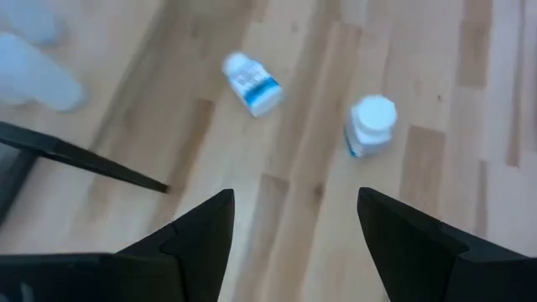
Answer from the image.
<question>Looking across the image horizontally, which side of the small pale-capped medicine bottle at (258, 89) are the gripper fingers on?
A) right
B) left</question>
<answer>A) right</answer>
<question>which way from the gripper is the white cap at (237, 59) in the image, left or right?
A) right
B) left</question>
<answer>B) left</answer>
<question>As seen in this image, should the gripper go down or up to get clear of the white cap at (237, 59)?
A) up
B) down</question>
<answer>B) down</answer>
